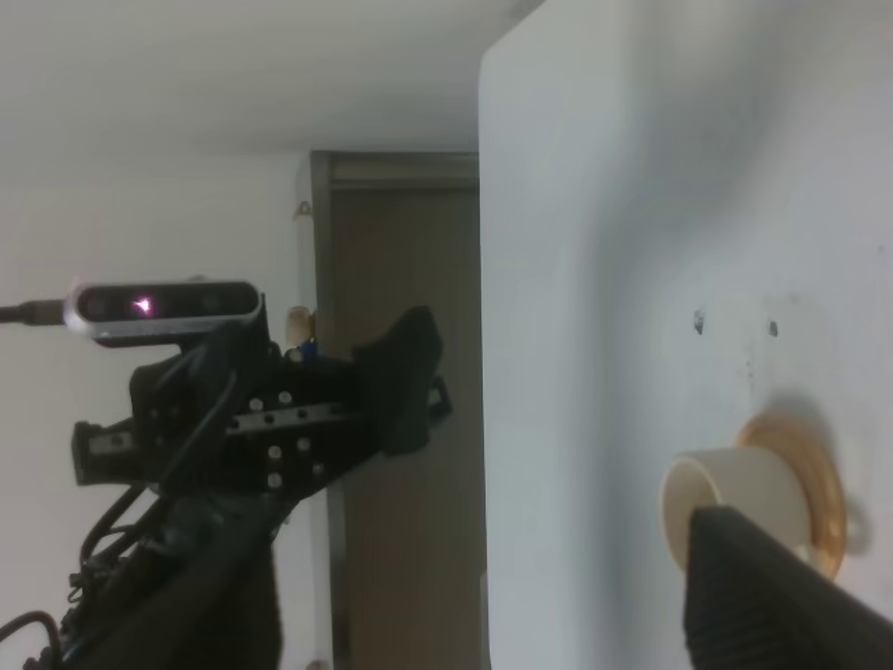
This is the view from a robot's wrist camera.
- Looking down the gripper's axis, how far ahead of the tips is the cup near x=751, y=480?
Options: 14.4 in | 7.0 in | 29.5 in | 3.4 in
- 7.0 in
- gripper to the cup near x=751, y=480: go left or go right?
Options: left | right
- right
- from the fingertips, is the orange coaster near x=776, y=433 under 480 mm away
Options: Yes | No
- Yes
